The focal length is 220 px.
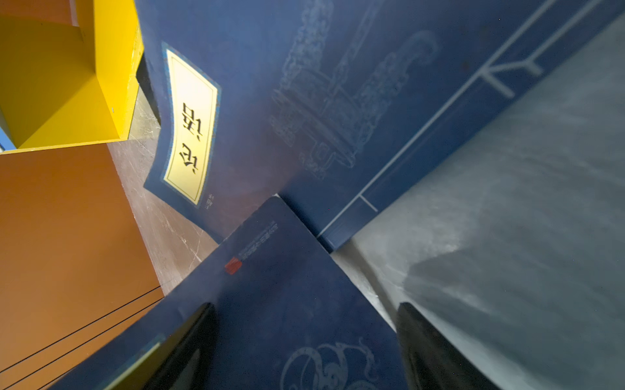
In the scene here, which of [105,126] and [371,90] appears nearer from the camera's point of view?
[371,90]

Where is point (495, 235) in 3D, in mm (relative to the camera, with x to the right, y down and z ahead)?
(62, 13, 78)

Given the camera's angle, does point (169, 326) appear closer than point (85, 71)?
Yes

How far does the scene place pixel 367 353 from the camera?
9.2 cm

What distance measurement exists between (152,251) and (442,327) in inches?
25.62

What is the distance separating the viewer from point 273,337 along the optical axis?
0.09 m

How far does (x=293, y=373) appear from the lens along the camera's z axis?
0.286ft

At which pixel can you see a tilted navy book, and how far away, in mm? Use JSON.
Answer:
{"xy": [277, 243], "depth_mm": 103}

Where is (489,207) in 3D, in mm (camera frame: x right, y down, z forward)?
(60, 4, 76)

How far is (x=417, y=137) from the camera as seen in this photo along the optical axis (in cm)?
6.4

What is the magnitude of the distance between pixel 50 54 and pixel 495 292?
2.016 feet

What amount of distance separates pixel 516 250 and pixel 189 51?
0.15m

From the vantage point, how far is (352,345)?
9.2 cm

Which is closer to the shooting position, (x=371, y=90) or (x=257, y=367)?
(x=371, y=90)

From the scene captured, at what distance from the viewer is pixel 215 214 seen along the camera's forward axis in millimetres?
154

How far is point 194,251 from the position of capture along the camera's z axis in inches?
12.14

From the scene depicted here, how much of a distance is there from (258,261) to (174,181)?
10.7 cm

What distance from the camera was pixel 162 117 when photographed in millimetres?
128
